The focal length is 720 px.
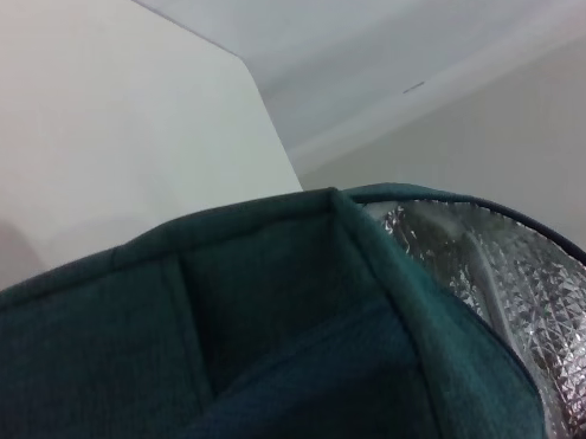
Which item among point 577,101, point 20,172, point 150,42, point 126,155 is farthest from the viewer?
point 577,101

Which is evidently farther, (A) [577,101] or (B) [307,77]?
(A) [577,101]

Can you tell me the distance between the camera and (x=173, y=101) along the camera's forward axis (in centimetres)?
59.9

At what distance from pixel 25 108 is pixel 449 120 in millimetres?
1221

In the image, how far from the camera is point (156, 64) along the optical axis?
1.969 ft

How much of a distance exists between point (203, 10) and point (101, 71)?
20.1 cm

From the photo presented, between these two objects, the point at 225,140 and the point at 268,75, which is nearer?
the point at 225,140

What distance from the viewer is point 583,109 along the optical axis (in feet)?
4.789

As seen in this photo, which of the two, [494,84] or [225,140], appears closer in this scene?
[225,140]

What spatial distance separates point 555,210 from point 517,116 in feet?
0.696

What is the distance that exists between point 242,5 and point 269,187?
0.586 feet

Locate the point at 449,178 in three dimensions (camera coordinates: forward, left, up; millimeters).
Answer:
(1542, -333, 89)

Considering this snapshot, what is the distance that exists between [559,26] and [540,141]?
0.930 feet

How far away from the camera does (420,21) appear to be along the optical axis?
951mm

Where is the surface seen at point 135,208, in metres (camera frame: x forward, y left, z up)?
(0.465, 0.102, 0.007)

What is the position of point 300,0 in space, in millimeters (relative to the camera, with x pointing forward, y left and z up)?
(737, -7, 223)

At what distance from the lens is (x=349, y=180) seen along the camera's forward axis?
5.220 ft

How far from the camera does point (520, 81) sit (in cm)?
147.2

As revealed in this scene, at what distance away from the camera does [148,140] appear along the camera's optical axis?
527mm

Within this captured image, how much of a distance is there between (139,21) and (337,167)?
1.014 m

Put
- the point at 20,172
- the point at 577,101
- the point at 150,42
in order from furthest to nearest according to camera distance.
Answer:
1. the point at 577,101
2. the point at 150,42
3. the point at 20,172

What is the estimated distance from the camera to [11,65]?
40.7 cm

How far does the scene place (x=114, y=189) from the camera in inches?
17.79
